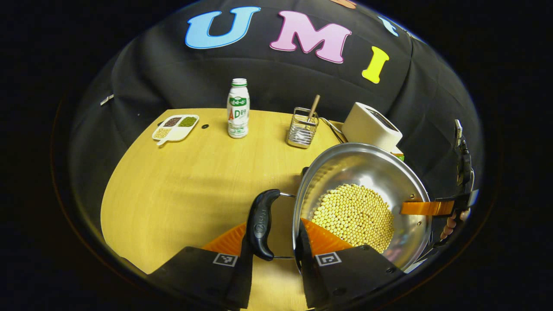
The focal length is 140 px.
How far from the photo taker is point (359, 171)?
0.21 metres

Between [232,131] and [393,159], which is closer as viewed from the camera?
[393,159]

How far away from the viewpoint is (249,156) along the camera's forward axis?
368 millimetres

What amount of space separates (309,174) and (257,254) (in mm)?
100

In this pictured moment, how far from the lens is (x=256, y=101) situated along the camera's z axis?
0.62 m

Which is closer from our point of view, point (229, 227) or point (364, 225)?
point (364, 225)

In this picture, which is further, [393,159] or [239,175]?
[239,175]

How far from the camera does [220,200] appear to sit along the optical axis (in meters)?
0.26

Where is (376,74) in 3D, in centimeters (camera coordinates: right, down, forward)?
(56.8, -53.5, 48.4)

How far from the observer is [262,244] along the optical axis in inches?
3.28

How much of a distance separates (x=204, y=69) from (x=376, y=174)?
2.419ft

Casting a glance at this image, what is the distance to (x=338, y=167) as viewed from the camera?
0.20 meters

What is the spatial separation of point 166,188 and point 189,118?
0.33 metres

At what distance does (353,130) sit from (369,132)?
3.53 inches

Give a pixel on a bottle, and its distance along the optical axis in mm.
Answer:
(237, 110), 340 mm

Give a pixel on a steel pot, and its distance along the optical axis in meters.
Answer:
(367,168), 0.211 meters

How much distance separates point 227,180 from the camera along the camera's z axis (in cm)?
30.2

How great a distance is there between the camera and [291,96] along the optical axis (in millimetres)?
624

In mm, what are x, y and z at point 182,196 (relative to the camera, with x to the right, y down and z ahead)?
(-211, 98, 245)
